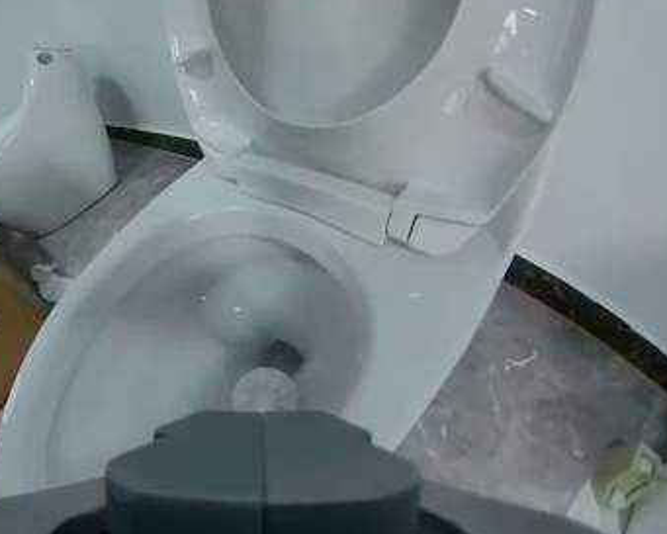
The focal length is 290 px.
What is the distance between the camera and the spot at pixel <450, 249>?
Answer: 25.4 cm.
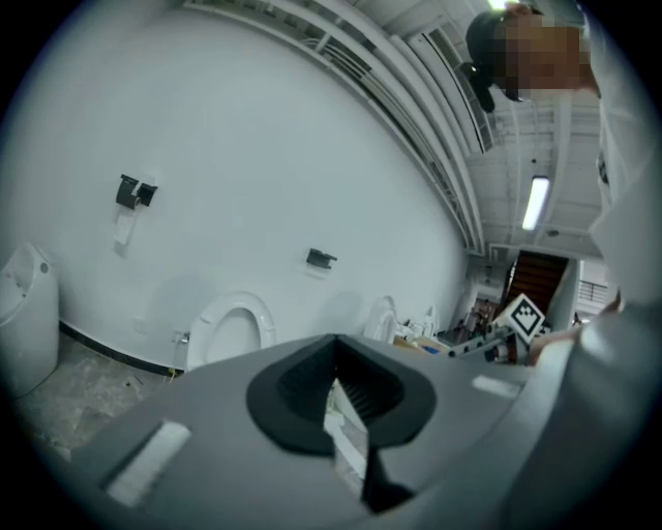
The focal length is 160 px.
What is the distance between the camera and the spot at pixel <306, 136>?
Answer: 89.5 cm.
